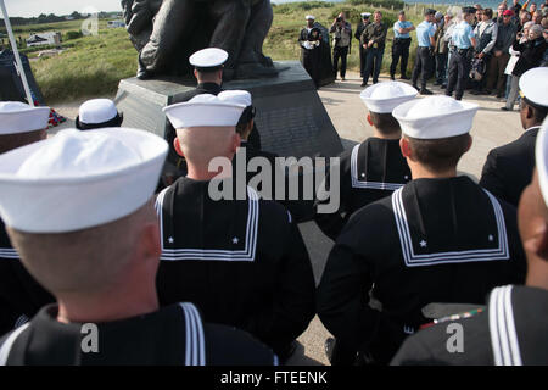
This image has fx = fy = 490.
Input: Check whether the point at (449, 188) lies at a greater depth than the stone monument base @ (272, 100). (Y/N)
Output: N
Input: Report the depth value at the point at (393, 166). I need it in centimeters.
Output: 292.5
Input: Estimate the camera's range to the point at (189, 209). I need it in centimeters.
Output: 236.9
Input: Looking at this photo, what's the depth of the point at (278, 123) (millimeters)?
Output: 4288
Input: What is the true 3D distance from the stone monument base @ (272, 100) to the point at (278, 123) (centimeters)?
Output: 23.3
